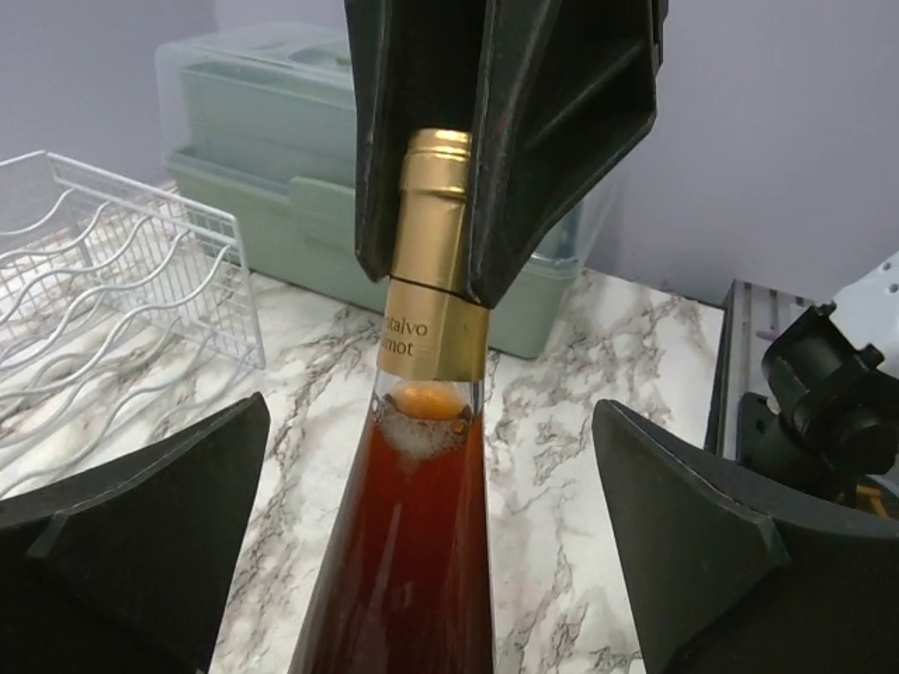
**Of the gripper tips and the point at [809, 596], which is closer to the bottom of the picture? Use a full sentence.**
The point at [809, 596] is nearer the bottom of the picture than the gripper tips.

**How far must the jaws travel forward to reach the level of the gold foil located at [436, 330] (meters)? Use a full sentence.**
Ignoring sideways offset, the gold foil located at [436, 330] is ahead of the fingertips along the gripper's pointing direction by 0.009 meters.

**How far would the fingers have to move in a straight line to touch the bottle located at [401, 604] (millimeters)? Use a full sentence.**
Right now, the bottle located at [401, 604] is 48 millimeters from the gripper tips.

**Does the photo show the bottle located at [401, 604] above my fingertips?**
No.

